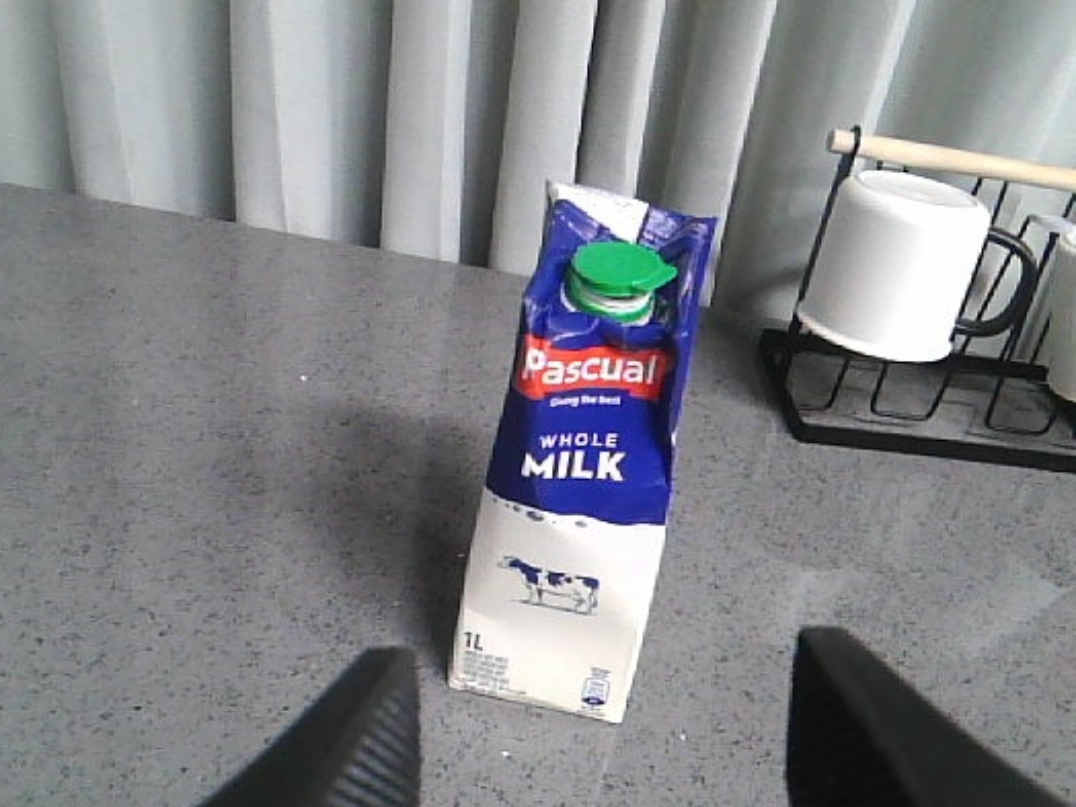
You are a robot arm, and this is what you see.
Q: is the milk carton thinner than 100 mm across
Answer yes or no.
A: Yes
Q: The milk carton — real length?
A: Approximately 206 mm
Q: How far does the milk carton lie from the point of view of this shot?
A: Approximately 354 mm
